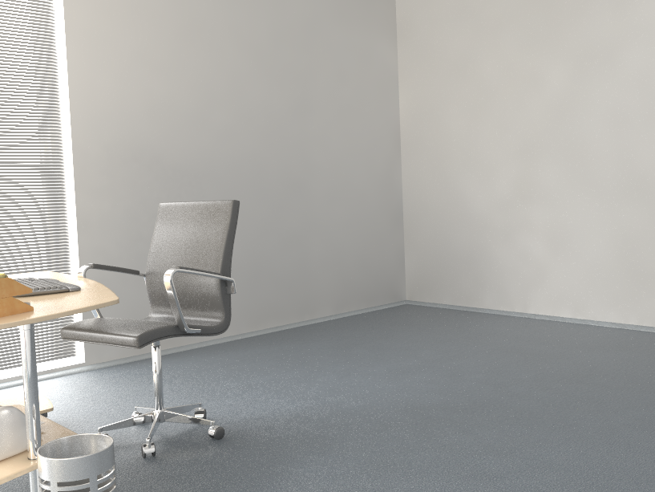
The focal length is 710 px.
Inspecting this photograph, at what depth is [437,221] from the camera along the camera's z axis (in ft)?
20.6

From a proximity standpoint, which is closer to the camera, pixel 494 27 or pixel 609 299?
pixel 609 299

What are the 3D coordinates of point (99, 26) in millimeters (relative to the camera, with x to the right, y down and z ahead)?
(-1457, -1401, 4517)

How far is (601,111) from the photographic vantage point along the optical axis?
5.10 metres

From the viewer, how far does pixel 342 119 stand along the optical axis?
601 cm

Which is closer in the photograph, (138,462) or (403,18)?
(138,462)

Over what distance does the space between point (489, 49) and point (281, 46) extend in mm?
1695

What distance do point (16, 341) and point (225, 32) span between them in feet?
8.41

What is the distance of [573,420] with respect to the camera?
3185 millimetres

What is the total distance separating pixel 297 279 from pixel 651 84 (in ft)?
9.68

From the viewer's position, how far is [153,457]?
2.97 m

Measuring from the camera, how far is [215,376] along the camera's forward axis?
4.25 metres

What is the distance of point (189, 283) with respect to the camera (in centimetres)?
328

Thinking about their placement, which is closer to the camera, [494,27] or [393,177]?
[494,27]

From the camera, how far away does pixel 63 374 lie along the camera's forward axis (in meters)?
4.41

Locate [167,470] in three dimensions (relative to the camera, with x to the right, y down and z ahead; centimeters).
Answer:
(-63, 88, 282)

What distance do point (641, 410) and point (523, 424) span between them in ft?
1.95

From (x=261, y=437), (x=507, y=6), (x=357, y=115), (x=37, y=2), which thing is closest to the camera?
(x=261, y=437)

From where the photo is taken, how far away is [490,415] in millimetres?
3311

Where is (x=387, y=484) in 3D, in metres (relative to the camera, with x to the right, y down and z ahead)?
(0.22, 0.86, 2.59)

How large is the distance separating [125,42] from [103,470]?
3354 millimetres

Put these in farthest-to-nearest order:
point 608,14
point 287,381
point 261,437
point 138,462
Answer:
point 608,14
point 287,381
point 261,437
point 138,462

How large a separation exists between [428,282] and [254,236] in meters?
1.82
